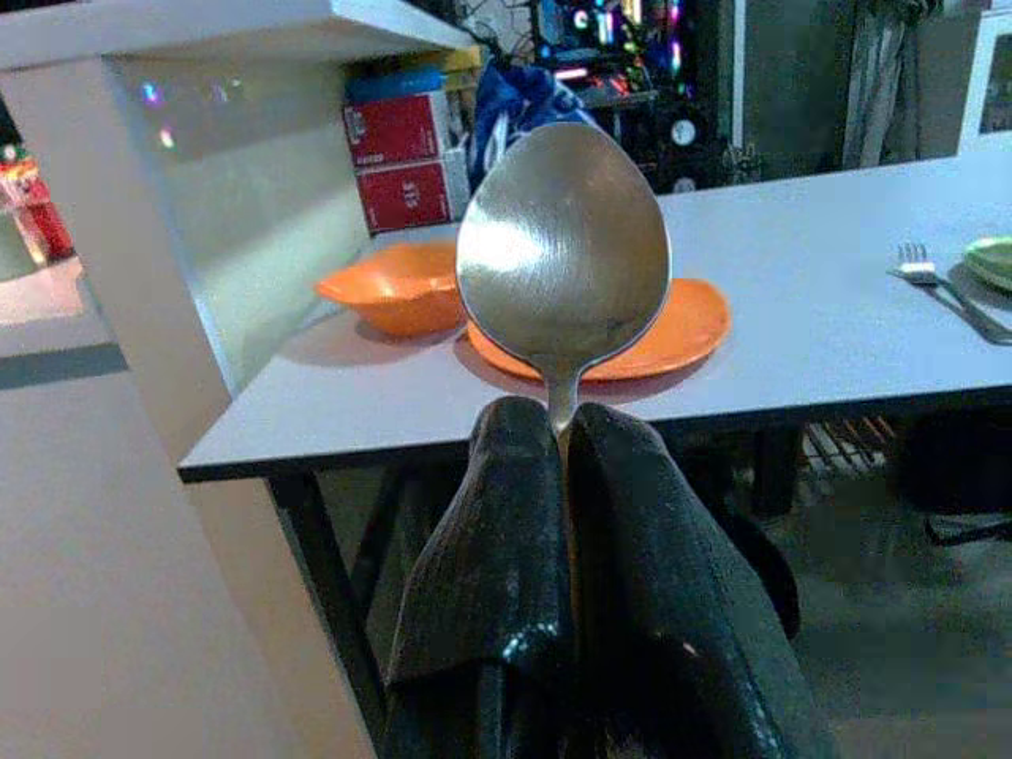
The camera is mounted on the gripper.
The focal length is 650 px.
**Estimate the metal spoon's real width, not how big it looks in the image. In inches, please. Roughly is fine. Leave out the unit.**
2

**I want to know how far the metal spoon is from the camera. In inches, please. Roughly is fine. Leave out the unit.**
5

